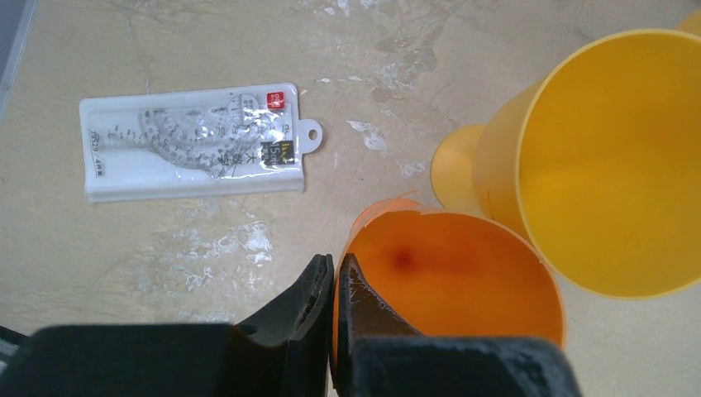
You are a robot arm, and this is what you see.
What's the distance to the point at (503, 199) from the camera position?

It's about 126 mm away.

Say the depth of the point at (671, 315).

About 277 mm from the camera.

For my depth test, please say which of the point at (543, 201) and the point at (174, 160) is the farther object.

The point at (174, 160) is deeper.

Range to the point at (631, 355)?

Roughly 280 mm.

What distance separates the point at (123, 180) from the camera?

The point at (123, 180) sits about 282 mm away.

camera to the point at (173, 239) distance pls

Somewhere near 287 mm.

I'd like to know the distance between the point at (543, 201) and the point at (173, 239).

Estimated: 270 mm.

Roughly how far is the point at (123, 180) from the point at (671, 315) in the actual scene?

That's roughly 447 mm.

